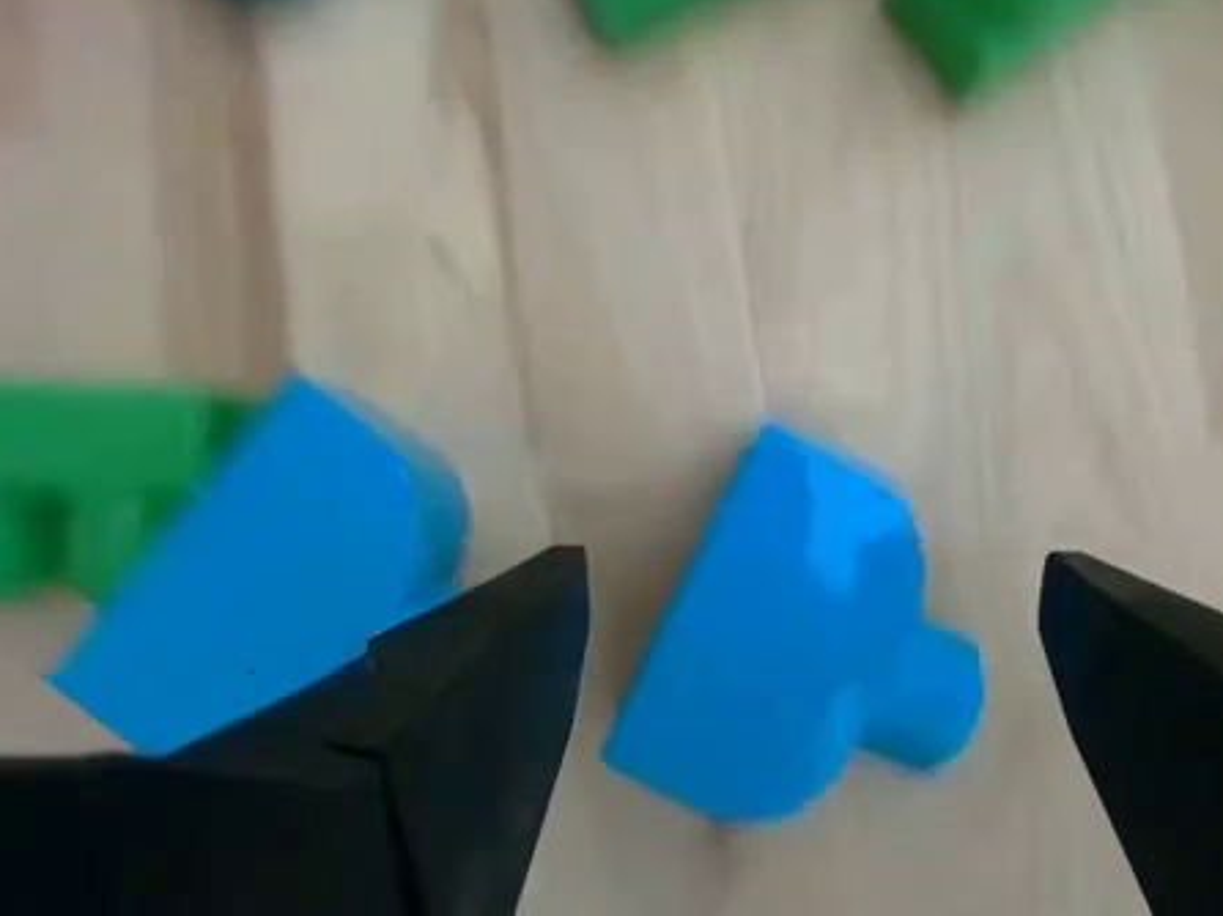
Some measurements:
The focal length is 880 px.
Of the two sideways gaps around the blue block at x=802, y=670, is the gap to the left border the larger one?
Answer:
yes
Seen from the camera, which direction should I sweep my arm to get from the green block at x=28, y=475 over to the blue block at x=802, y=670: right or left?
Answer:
right
